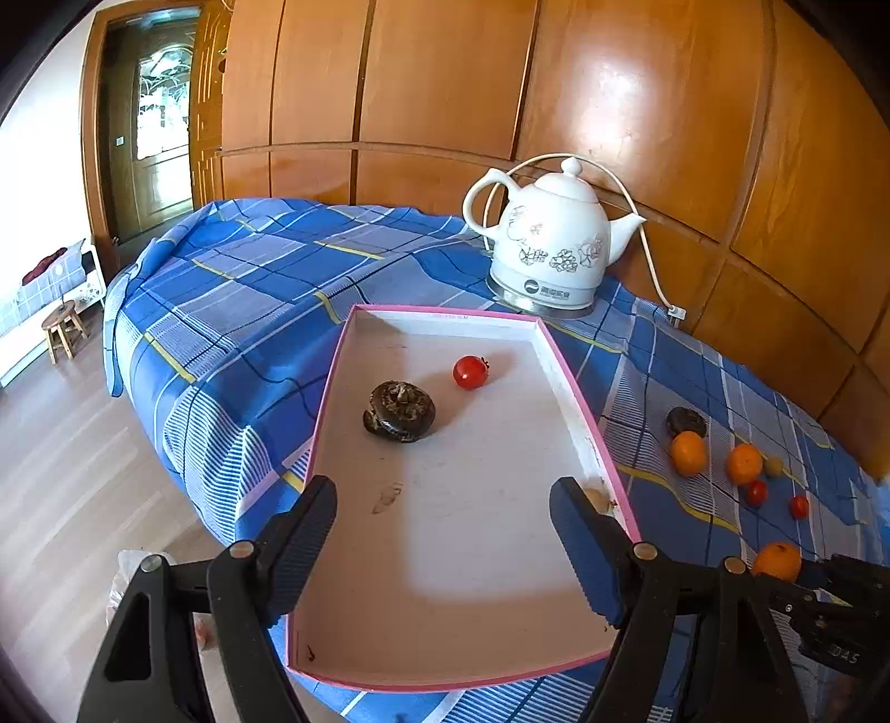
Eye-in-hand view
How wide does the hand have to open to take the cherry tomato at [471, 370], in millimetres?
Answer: approx. 28 mm
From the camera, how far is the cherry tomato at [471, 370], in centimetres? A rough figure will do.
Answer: approx. 27 cm
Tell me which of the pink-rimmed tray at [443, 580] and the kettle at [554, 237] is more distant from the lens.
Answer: the kettle
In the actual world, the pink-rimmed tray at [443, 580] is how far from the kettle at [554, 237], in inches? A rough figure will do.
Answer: approx. 14 in
